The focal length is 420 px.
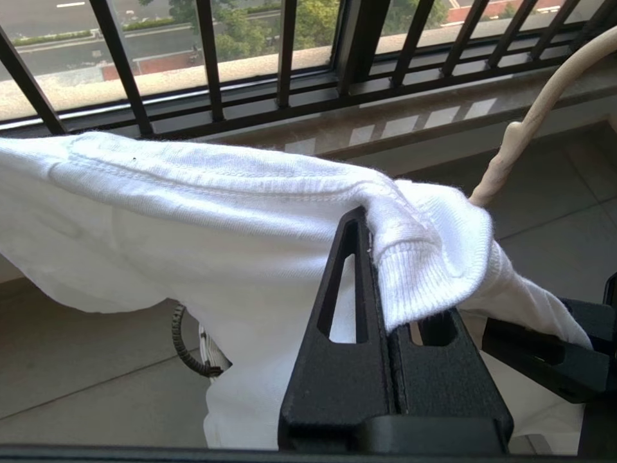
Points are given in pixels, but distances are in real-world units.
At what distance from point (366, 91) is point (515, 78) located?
1.463 feet

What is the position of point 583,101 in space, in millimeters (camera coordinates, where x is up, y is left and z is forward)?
(359, -758, 1098)

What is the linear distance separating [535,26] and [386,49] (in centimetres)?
39.8

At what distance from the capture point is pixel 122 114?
804 mm

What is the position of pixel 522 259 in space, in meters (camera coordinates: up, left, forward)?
(-0.081, -0.620, 1.165)

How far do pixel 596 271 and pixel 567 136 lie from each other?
0.490 m

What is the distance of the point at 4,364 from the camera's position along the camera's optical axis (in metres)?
0.921

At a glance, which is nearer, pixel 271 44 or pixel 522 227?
pixel 271 44

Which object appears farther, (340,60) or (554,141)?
(554,141)

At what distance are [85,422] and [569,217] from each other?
139.4 centimetres

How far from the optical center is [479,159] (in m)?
1.210

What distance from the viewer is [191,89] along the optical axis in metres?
0.850

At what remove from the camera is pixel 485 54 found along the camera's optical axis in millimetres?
977

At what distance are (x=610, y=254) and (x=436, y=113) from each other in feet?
2.460

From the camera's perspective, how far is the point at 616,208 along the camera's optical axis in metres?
1.282

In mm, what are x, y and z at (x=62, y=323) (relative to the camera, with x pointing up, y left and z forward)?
(-206, 550, 969)

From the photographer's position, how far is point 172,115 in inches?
32.37

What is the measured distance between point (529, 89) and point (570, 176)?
0.438 metres

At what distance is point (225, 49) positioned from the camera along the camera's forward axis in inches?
31.97

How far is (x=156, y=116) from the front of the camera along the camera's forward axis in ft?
2.654

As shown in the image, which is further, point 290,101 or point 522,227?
point 522,227
